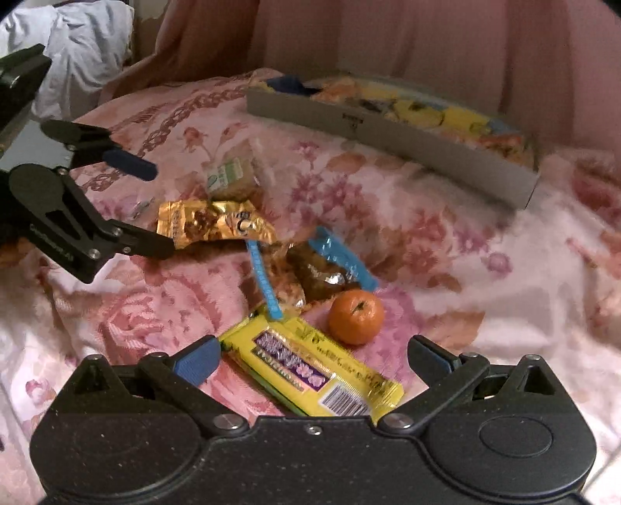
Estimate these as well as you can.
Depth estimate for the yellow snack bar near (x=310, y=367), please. About 6.3 in.
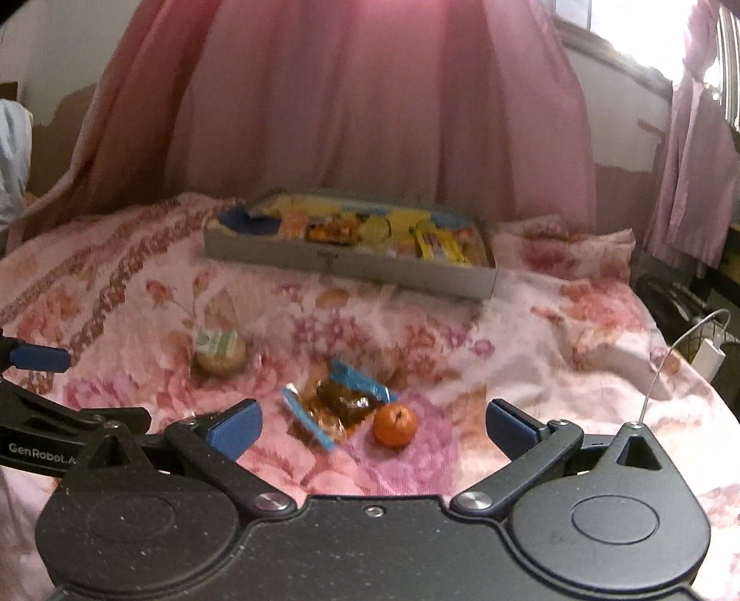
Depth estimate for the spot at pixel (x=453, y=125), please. About 23.3 in.
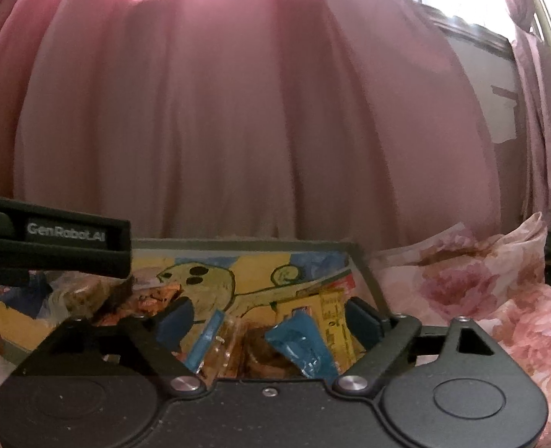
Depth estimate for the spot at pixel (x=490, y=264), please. About 9.8 in.
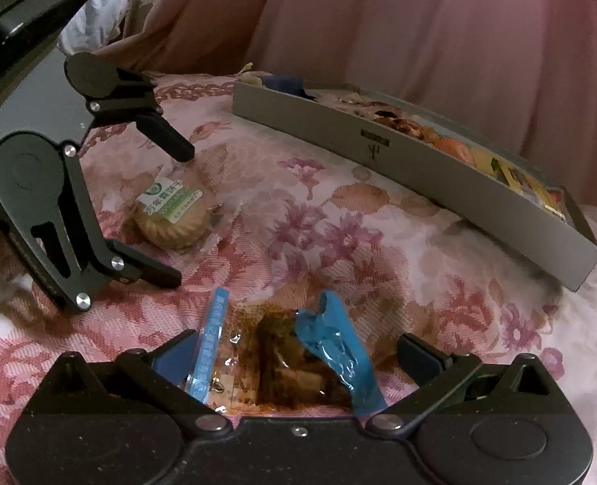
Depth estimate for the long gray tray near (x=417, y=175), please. About 7.7 in.
